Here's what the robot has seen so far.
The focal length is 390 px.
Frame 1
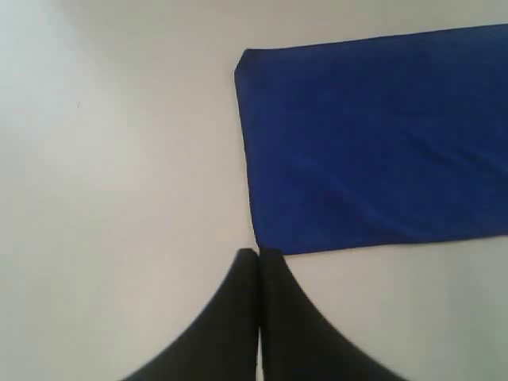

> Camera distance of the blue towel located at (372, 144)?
0.466 m or so.
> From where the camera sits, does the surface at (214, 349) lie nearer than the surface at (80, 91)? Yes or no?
yes
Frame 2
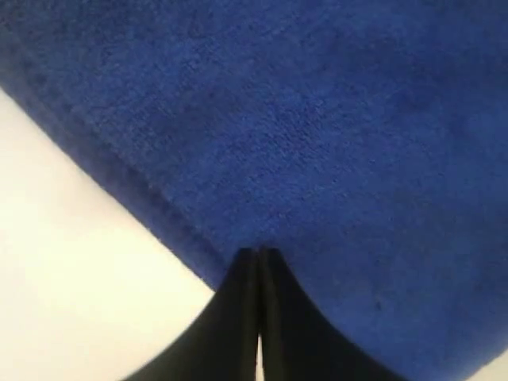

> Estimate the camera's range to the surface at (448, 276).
Approximately 0.139 m.
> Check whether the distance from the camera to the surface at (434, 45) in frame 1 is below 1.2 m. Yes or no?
yes
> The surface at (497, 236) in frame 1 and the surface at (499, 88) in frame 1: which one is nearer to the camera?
The surface at (497, 236) in frame 1 is the nearer one.
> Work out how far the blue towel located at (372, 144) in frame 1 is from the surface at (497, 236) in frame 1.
Looks like 0.161 m.
